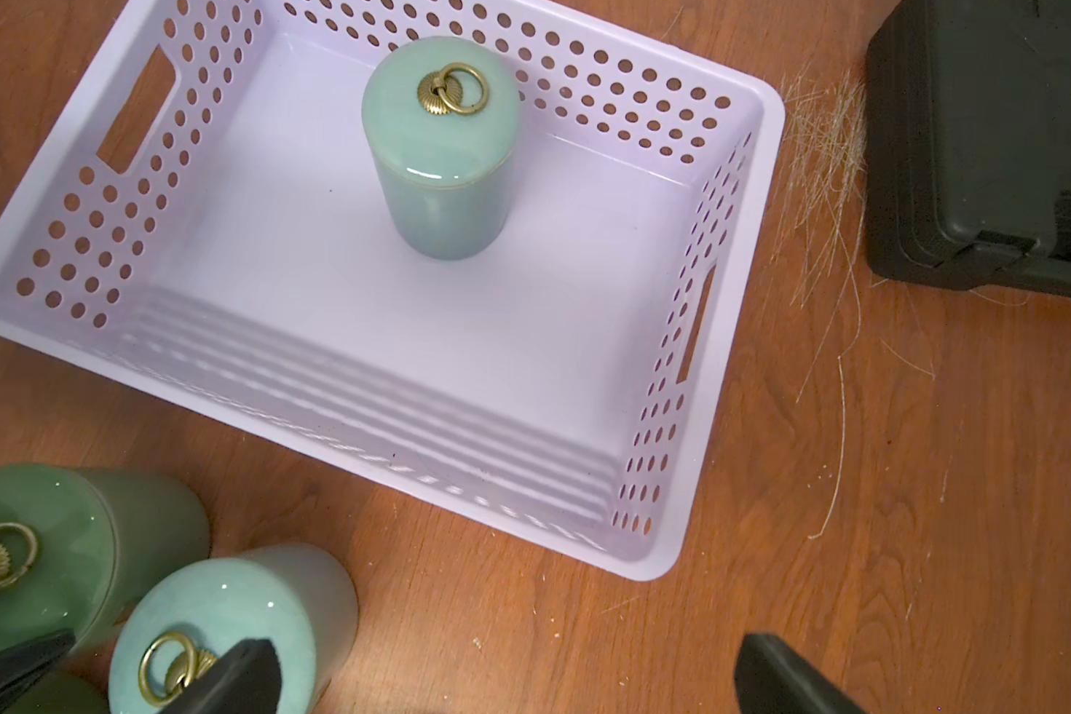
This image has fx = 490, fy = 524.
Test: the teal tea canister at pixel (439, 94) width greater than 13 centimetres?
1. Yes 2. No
2.
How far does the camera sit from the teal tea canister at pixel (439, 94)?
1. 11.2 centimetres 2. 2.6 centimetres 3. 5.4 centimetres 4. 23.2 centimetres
4.
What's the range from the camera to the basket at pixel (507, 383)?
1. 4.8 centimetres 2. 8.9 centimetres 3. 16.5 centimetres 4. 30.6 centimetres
4.
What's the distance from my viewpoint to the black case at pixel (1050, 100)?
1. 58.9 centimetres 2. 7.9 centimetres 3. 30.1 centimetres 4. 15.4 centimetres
3.
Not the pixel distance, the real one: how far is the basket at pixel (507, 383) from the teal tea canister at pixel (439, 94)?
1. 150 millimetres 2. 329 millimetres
1.
